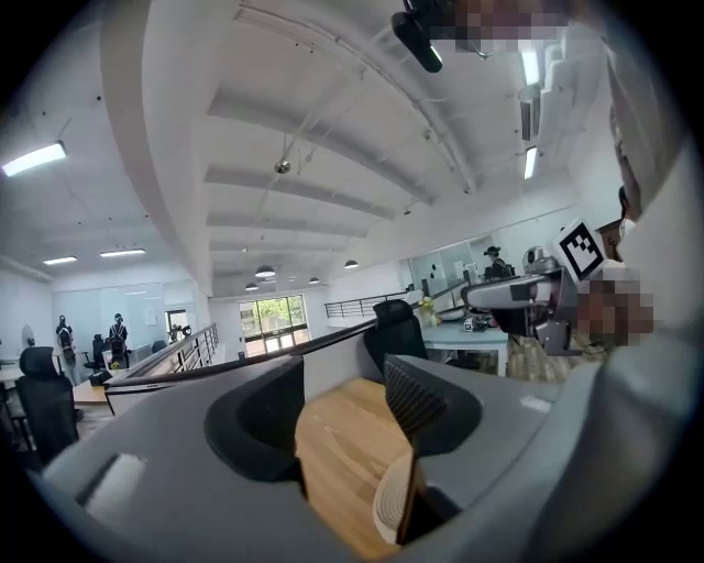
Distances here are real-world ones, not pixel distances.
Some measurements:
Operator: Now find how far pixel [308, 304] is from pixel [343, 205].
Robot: 397 cm
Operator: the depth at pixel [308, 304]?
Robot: That's 643 cm.
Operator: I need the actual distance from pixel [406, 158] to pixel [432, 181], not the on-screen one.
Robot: I'd say 135 cm.
